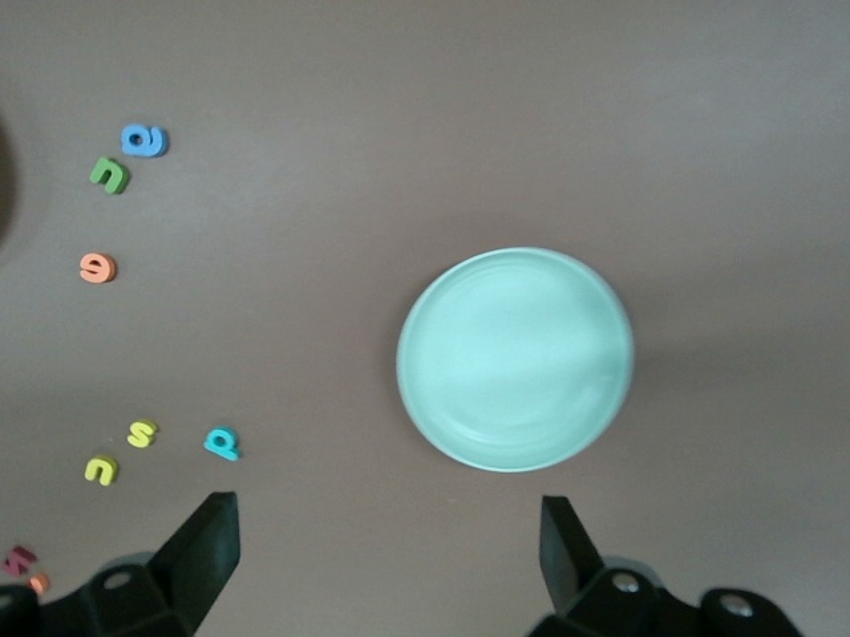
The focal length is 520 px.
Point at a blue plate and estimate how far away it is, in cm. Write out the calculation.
Pixel: (514, 358)
Edges: (397, 360), (632, 360)
Span in pixels = 632 - 397 = 235 px
Actual span ≈ 20.2 cm
Depth = focal length * actual span / span in pixels = 520 * 20.2 / 235 = 44.7 cm
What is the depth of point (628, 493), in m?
0.490
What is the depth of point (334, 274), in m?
0.450
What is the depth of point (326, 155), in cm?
43.1
